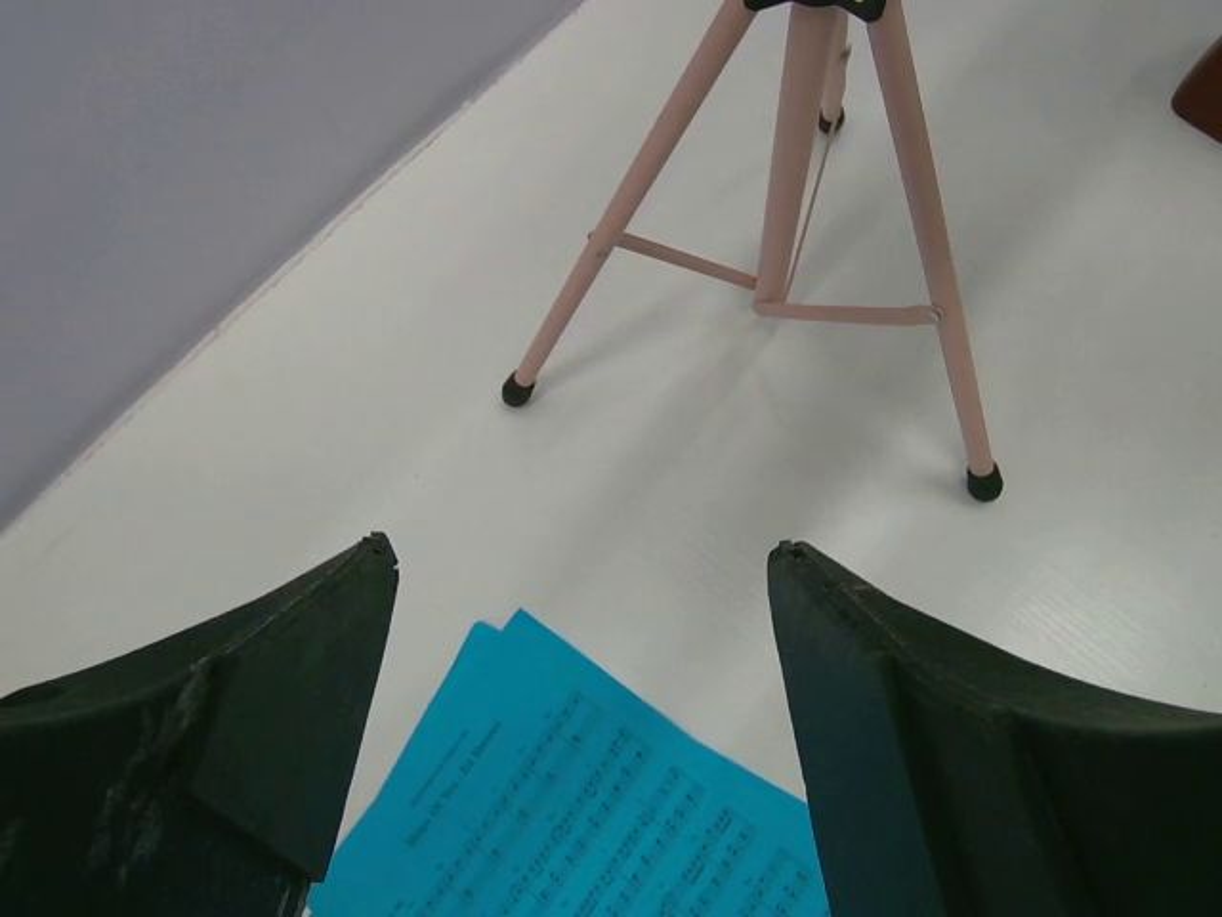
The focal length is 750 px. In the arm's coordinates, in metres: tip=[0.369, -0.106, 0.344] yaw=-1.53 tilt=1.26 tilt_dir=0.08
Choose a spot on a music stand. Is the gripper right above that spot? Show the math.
Music stand: pixel (816, 48)
Going straight down, the gripper lands at: (672, 700)
Gap right in the picture ≈ 0.079 m
Gap up in the picture ≈ 0.231 m
Picture right, in the arm's axes = (cos(yaw), sin(yaw)) = (cos(-1.53), sin(-1.53)) = (0.041, -0.999)
Picture up, in the arm's axes = (-sin(yaw), cos(yaw)) = (0.999, 0.041)
Move = gap right × picture right + gap up × picture up = 0.079 × (0.041, -0.999) + 0.231 × (0.999, 0.041) = (0.234, -0.069) m
Goal = tip + move = (0.369, -0.106) + (0.234, -0.069) = (0.603, -0.175) m
Distance to move = √(0.234² + (-0.069)²) = 0.244 m
Lined up (within 0.02 m)? 0.244 ≥ 0.02, so no
